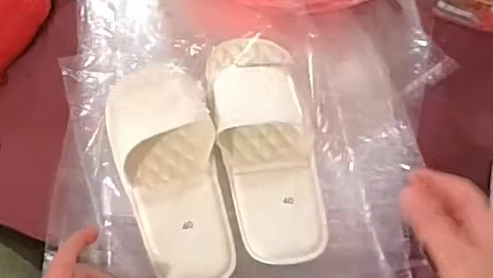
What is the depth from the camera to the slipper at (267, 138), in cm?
52.0
